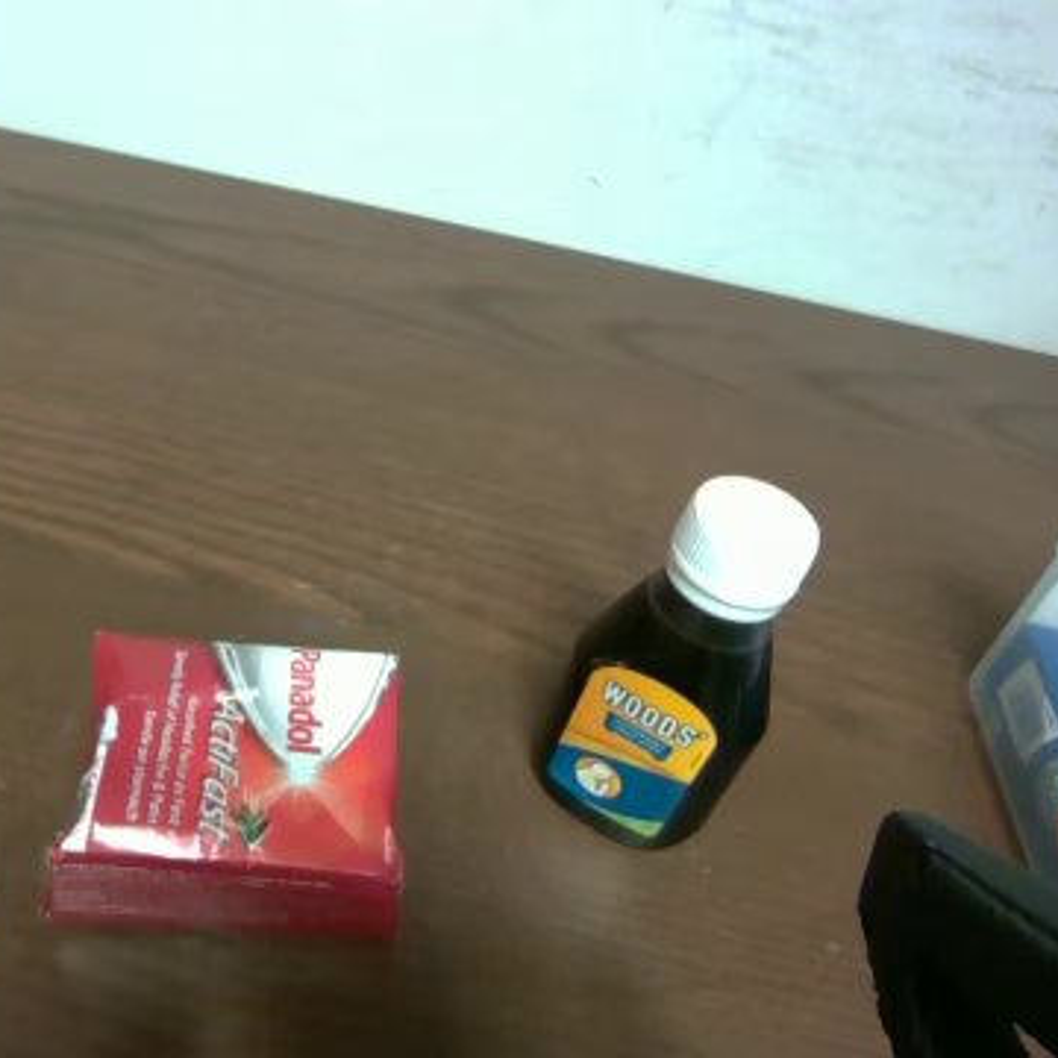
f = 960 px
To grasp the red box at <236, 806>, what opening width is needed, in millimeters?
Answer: 76 millimeters
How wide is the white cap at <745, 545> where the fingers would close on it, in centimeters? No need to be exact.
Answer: 3 centimeters
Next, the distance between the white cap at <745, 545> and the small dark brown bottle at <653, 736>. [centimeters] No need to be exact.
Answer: 6 centimeters
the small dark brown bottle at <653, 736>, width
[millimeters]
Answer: 47 millimeters
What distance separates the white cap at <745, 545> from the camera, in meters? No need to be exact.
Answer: 0.21 meters
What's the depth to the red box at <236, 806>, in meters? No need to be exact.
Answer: 0.23 meters
